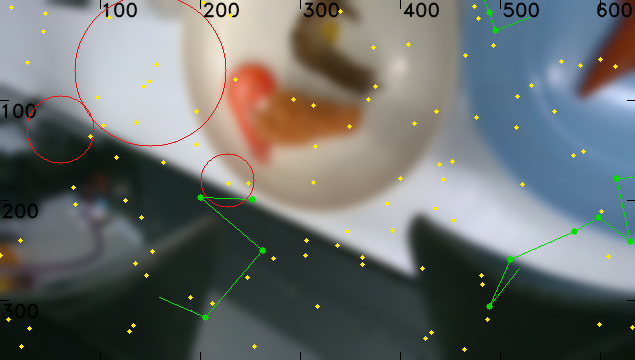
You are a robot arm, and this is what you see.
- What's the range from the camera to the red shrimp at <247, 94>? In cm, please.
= 24.8
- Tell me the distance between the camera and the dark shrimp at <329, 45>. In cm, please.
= 21.0
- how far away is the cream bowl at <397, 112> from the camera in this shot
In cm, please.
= 20.6
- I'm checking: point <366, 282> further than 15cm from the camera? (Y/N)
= Y.
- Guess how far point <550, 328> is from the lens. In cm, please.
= 6.0
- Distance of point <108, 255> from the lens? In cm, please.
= 46.7
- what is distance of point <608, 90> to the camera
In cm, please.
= 15.7
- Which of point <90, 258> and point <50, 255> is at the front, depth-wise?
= point <90, 258>
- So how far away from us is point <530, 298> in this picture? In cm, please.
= 6.5
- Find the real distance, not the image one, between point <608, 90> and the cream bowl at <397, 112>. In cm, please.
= 10.4
